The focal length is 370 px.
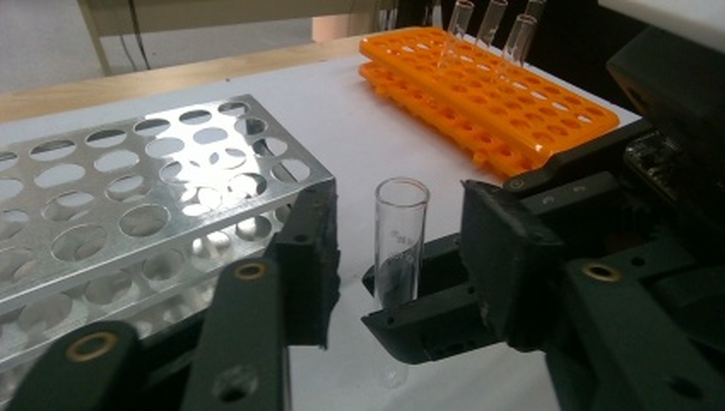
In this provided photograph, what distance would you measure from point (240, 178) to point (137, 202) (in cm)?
4.5

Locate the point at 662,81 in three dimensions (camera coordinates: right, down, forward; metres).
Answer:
(0.087, -0.036, 0.107)

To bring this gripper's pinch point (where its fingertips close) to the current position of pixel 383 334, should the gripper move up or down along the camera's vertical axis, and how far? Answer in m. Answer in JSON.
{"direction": "down", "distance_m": 0.035}

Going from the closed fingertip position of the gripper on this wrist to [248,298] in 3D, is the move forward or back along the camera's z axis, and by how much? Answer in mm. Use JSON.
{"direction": "back", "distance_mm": 46}

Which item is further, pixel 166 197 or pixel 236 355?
pixel 166 197

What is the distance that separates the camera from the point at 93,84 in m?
0.402

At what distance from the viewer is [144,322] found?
173 mm

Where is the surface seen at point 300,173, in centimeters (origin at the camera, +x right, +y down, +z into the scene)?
(-3.7, -1.9, 22.3)

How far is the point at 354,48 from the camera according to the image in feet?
1.806

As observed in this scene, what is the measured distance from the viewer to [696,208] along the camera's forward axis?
0.102 meters

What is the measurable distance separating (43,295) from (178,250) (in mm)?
53

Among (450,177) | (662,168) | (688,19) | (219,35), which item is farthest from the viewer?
(219,35)

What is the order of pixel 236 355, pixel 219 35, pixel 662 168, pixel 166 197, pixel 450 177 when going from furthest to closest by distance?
pixel 219 35 > pixel 450 177 > pixel 166 197 > pixel 662 168 > pixel 236 355

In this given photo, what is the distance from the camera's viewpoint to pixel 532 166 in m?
0.299

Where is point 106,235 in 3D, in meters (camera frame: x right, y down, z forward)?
(-0.103, 0.012, 0.148)

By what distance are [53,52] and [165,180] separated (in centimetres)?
231.9

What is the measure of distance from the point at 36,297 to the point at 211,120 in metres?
0.121

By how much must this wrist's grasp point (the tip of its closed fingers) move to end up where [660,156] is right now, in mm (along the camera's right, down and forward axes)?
(87, -23, 6)

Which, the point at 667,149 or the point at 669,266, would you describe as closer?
the point at 669,266

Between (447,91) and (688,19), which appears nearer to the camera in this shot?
(688,19)

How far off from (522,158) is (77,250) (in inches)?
11.87

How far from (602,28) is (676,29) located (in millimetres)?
1046

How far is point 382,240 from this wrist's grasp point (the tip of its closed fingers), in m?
0.006

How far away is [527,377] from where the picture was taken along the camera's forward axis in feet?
0.655

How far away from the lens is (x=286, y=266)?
7.9cm

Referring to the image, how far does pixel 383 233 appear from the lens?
0.377 feet

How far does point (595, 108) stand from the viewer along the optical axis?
340 mm
